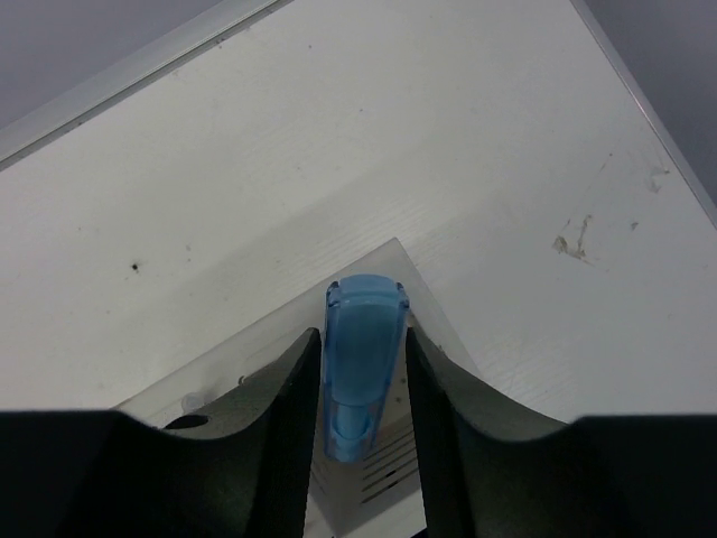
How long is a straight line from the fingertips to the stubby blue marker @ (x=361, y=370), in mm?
around 14 mm

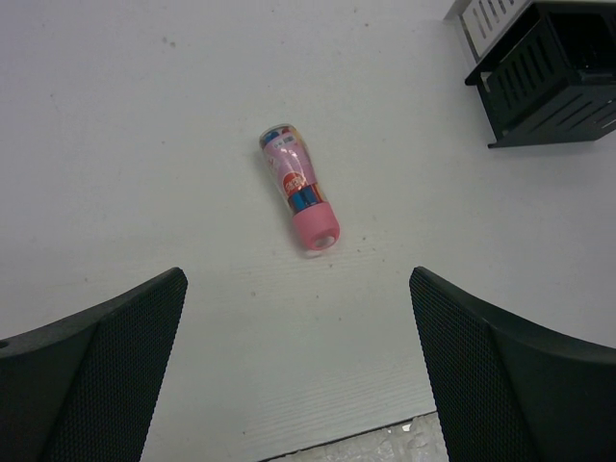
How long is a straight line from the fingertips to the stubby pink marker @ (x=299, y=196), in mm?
around 236 mm

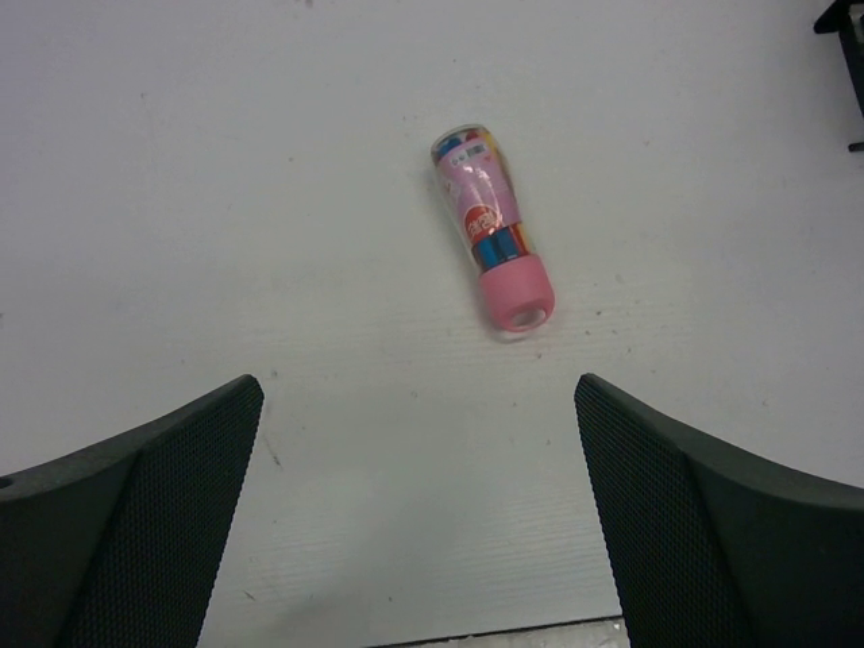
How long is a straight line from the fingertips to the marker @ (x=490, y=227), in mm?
around 202 mm

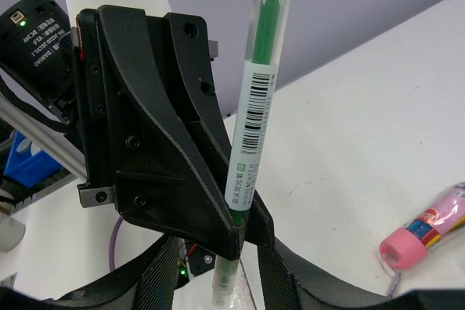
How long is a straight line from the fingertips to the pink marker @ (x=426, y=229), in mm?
around 322 mm

